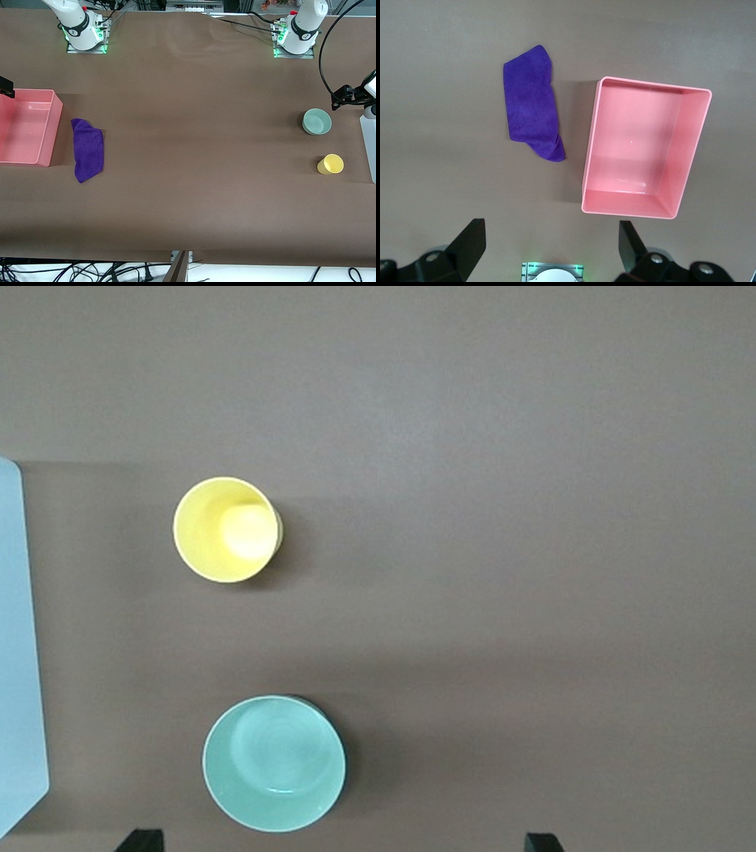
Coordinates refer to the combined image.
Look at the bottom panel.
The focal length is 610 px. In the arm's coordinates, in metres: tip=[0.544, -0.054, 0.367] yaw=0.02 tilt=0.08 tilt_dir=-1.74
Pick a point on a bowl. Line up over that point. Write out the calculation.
Bowl: at (273, 764)
Going straight down, the gripper lands at: (380, 614)
Gap right in the image ≈ -0.101 m
Gap up in the image ≈ -0.138 m
Image right, in the arm's axes = (cos(yaw), sin(yaw)) = (cos(0.02), sin(0.02)) = (1.000, 0.020)
Image up, in the arm's axes = (-sin(yaw), cos(yaw)) = (-0.020, 1.000)
Move = gap right × image right + gap up × image up = -0.101 × (1.000, 0.020) + (-0.138) × (-0.020, 1.000) = (-0.098, -0.140) m
Goal = tip + move = (0.544, -0.054) + (-0.098, -0.140) = (0.446, -0.194) m
Distance to move = √((-0.098)² + (-0.140)²) = 0.171 m
Lined up already (within 0.02 m)? 0.171 ≥ 0.02, so no
